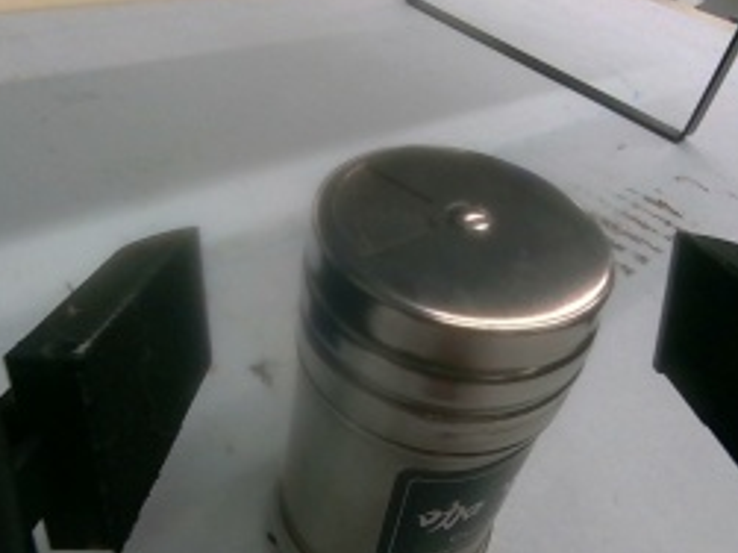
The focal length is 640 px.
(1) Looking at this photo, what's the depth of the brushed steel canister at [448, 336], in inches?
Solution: 2.8 inches
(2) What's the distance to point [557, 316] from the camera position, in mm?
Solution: 73 millimetres
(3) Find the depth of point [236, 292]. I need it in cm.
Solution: 17.9 centimetres
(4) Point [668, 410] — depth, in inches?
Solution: 6.8 inches
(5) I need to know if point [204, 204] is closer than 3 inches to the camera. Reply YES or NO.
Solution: NO
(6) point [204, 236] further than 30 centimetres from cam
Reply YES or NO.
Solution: NO
